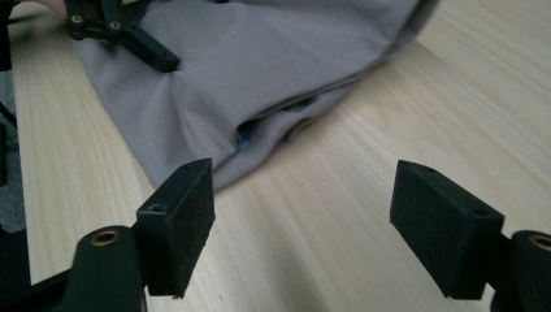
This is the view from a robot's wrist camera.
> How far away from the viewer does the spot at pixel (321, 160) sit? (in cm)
Somewhere near 19cm.
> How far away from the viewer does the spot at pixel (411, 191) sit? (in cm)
Somewhere near 9cm.
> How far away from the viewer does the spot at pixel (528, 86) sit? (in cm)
Somewhere near 21cm.
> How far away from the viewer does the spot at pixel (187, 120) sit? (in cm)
Somewhere near 21cm.
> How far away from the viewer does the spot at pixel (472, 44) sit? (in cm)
Somewhere near 23cm.
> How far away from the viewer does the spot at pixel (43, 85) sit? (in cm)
Somewhere near 24cm.
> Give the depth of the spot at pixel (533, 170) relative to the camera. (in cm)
It's about 17cm away.
